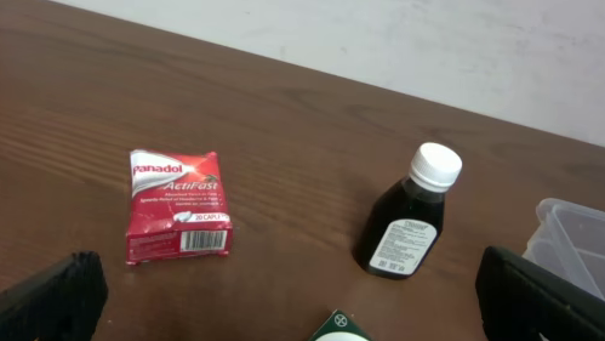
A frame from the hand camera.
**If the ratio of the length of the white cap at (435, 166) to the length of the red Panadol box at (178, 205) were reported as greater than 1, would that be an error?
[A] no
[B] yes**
[B] yes

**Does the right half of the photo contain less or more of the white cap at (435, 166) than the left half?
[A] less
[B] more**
[B] more

